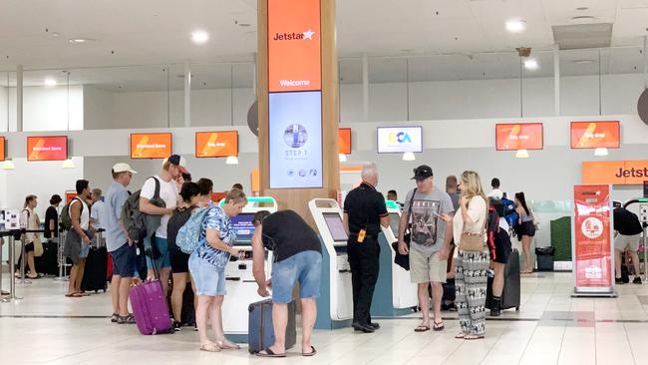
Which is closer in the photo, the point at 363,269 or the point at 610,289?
the point at 363,269

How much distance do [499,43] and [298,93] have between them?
844 cm

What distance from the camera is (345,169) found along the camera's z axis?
16.7 meters

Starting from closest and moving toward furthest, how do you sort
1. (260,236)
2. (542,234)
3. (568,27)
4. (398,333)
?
(260,236)
(398,333)
(568,27)
(542,234)

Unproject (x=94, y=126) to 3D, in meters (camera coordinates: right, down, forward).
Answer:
(-5.30, -1.30, 22.98)

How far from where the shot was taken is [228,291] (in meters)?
8.33

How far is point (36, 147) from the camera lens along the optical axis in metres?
19.3

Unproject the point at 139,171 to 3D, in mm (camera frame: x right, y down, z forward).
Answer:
(-4497, -279, 24219)

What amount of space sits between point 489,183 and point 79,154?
897cm

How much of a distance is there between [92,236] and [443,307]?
5983 mm

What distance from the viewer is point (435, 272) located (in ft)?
29.1

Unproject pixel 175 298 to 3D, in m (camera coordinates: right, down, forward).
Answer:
(-1.37, 1.07, 9.20)

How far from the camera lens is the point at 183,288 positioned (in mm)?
9156

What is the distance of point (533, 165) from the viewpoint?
21.8 m

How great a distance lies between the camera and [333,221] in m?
9.50

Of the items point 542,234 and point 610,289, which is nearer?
point 610,289

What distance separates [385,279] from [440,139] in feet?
26.0

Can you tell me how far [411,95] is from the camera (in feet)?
74.5

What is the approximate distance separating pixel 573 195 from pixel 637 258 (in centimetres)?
323

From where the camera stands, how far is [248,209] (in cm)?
884

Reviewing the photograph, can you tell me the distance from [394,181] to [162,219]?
13460mm

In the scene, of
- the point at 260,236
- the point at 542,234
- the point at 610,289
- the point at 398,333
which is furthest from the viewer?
the point at 542,234

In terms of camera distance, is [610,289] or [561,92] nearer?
[610,289]
